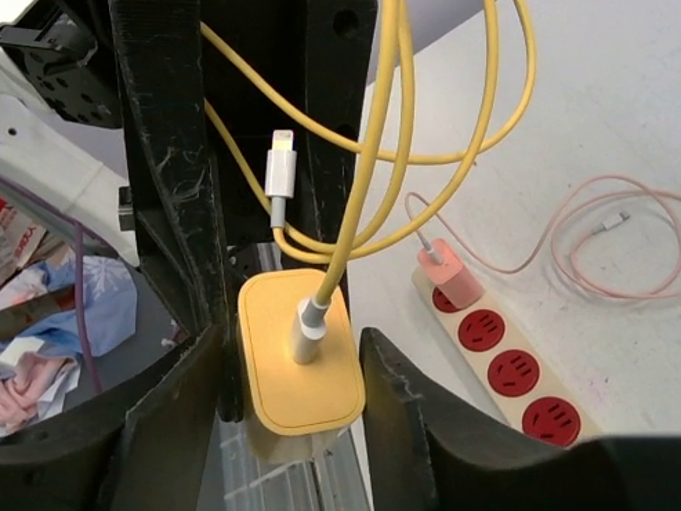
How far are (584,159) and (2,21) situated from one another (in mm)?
466

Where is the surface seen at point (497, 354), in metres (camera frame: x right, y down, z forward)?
(0.118, 0.074, 0.409)

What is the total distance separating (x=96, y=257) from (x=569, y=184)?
26.89 inches

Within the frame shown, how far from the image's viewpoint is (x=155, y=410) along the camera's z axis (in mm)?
87

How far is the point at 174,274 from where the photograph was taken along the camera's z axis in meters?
0.189

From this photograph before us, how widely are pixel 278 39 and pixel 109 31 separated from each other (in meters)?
0.124

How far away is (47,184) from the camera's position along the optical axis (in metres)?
0.464

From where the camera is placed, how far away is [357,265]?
22.92 inches

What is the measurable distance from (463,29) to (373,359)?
694mm

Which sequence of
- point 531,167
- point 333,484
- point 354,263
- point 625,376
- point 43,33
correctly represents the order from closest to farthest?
point 43,33, point 625,376, point 333,484, point 531,167, point 354,263

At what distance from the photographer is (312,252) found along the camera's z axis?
0.167m

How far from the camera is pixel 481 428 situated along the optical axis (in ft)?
0.258

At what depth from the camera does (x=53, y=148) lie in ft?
1.521

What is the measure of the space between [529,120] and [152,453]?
1.849 feet

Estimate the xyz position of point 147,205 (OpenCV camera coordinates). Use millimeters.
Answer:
(-67, -17, 184)

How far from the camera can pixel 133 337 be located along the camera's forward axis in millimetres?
715

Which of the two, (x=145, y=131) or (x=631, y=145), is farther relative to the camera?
(x=631, y=145)

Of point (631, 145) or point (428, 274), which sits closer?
point (428, 274)

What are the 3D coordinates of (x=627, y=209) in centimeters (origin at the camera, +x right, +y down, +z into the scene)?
(23.7, -3.8, 46.0)

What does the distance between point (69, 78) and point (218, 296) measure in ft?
0.597

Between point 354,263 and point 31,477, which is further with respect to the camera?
point 354,263

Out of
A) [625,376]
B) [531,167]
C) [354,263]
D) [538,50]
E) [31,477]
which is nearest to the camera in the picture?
[31,477]

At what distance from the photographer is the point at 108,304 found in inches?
29.43
